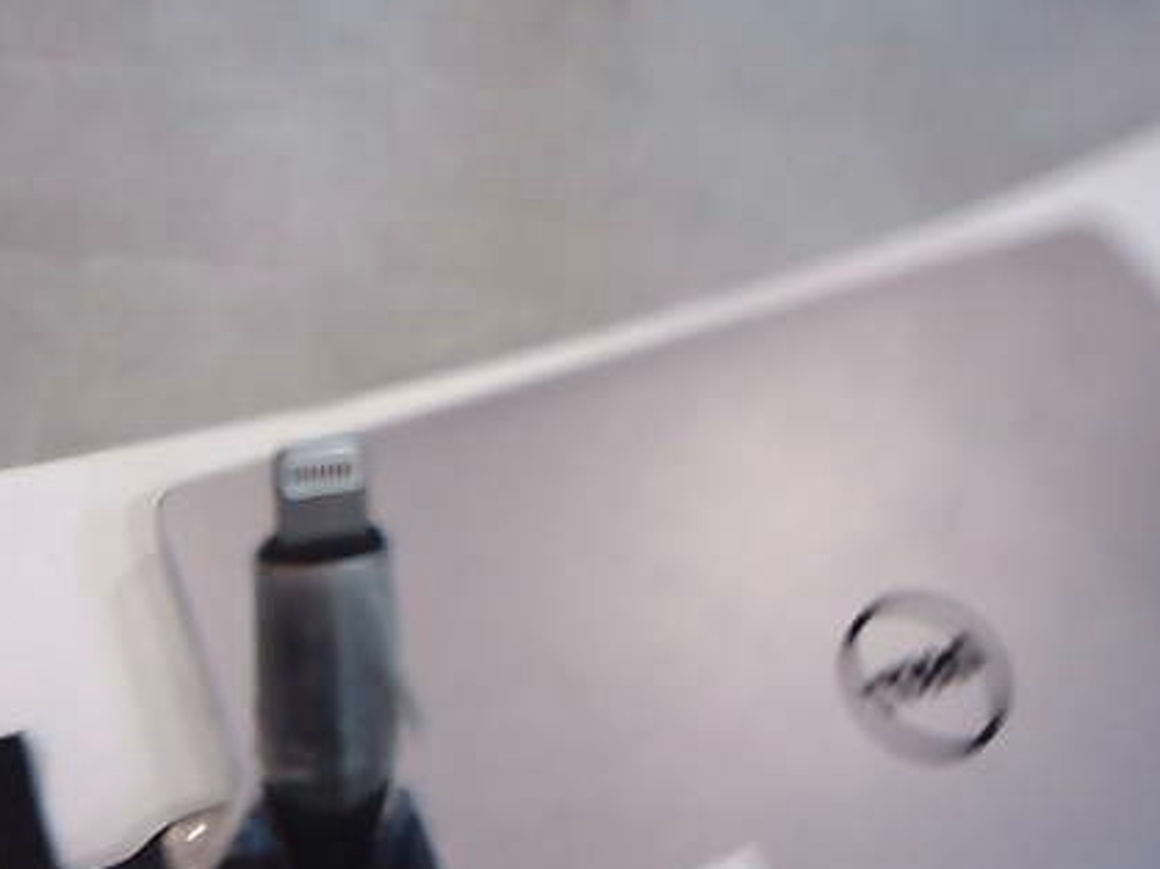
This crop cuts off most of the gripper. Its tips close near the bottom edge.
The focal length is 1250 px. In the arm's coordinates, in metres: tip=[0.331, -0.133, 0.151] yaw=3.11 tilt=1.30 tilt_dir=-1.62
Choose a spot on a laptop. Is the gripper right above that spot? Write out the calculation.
Laptop: pixel (903, 588)
Going straight down, the gripper lands at: (332, 838)
Error right in the picture ~ 0.138 m
Error up in the picture ~ 0.145 m
Picture right, in the arm's axes = (cos(yaw), sin(yaw)) = (cos(3.11), sin(3.11)) = (-1.000, 0.032)
Picture up, in the arm's axes = (-sin(yaw), cos(yaw)) = (-0.032, -1.000)
Move = error right * picture right + error up * picture up = 0.138 * (-1.000, 0.032) + 0.145 * (-0.032, -1.000) = (-0.143, -0.141) m
Target = tip + move = (0.331, -0.133) + (-0.143, -0.141) = (0.188, -0.274) m
Distance to move = sqrt((-0.143)**2 + (-0.141)**2) = 0.201 m
Lined up (within 0.02 m)? 0.201 >= 0.02, so no
